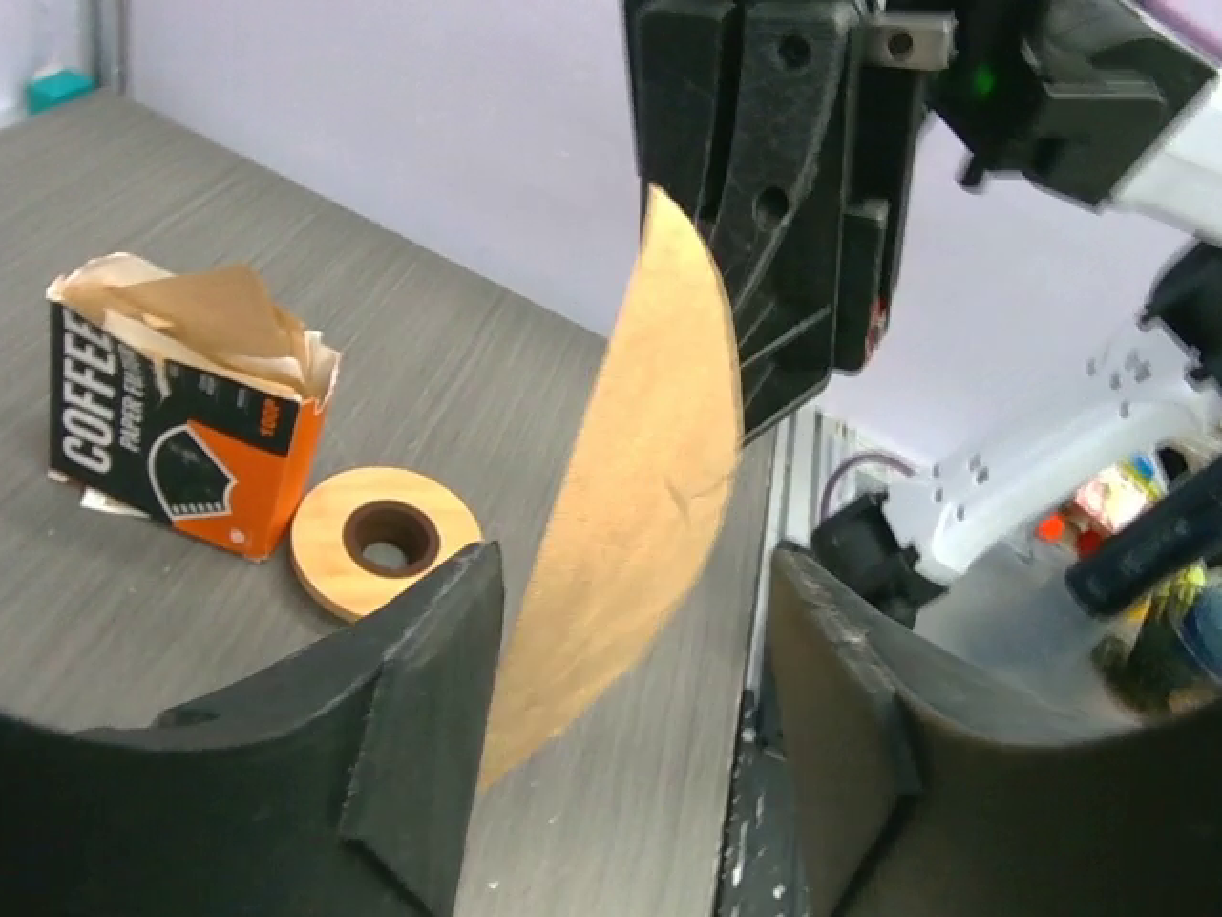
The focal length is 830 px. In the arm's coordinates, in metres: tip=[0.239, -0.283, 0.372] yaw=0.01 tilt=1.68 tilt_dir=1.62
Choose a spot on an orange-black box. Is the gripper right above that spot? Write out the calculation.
Orange-black box: pixel (191, 373)
Where the gripper would land: (561, 677)
Gap right in the image ≈ -0.162 m
Gap up in the image ≈ 0.241 m
Image right, in the arm's axes = (cos(yaw), sin(yaw)) = (cos(0.01), sin(0.01)) = (1.000, 0.010)
Image up, in the arm's axes = (-sin(yaw), cos(yaw)) = (-0.010, 1.000)
Move = gap right × image right + gap up × image up = -0.162 × (1.000, 0.010) + 0.241 × (-0.010, 1.000) = (-0.164, 0.239) m
Target = tip + move = (0.239, -0.283) + (-0.164, 0.239) = (0.075, -0.044) m
Length of the move = √((-0.164)² + 0.239²) = 0.290 m
Lined up (within 0.02 m)? 0.290 ≥ 0.02, so no
